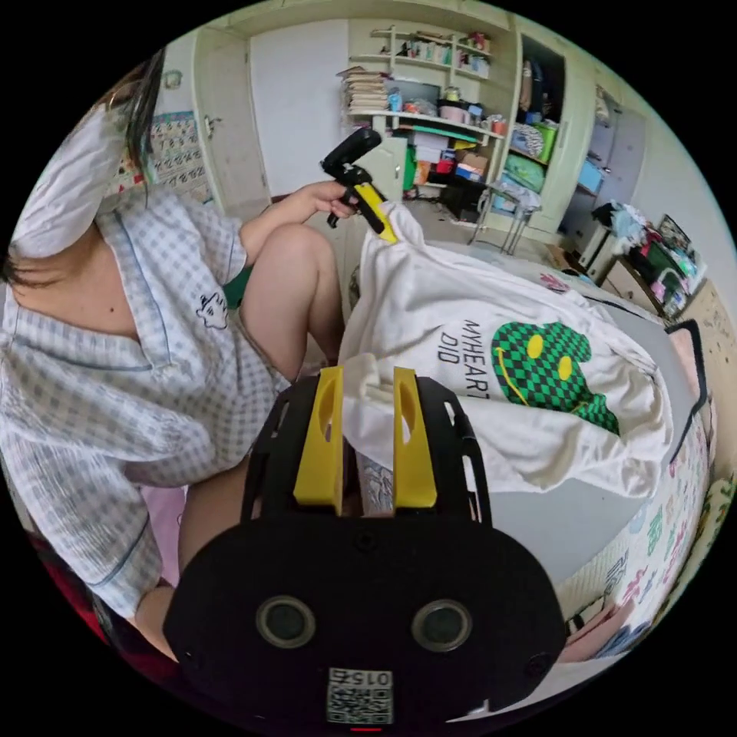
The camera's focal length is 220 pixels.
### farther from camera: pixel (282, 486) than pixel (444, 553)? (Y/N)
Y

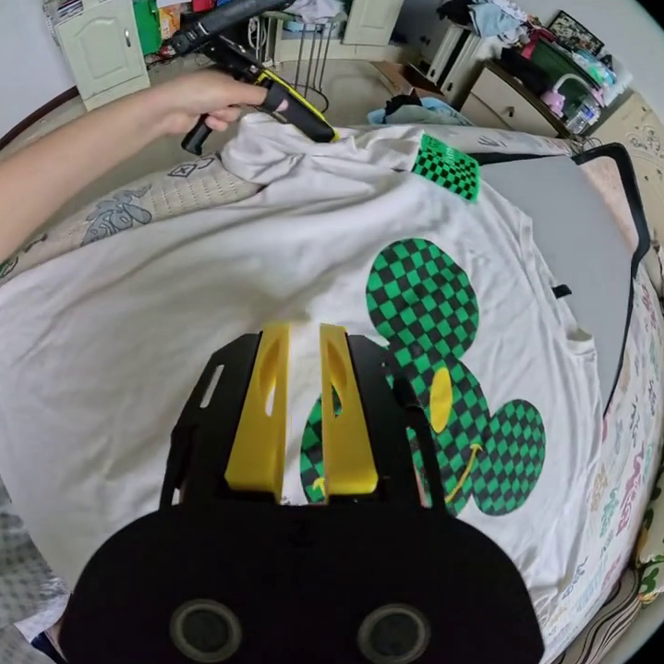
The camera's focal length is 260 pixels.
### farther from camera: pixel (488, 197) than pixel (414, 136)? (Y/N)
Y

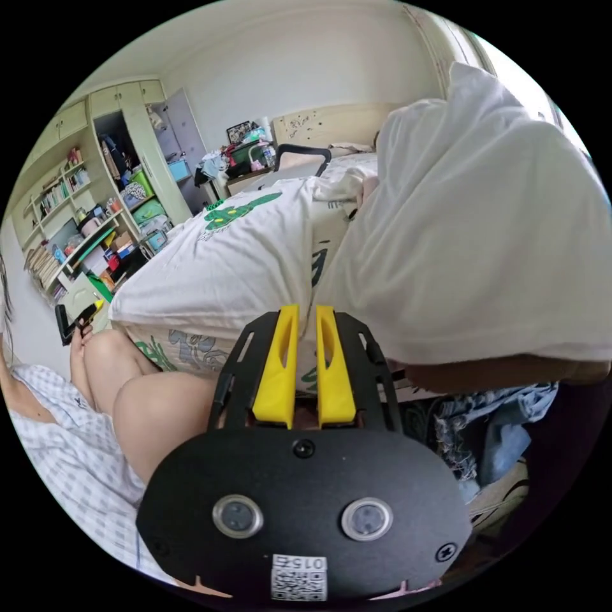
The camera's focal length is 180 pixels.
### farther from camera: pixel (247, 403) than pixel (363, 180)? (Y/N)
N

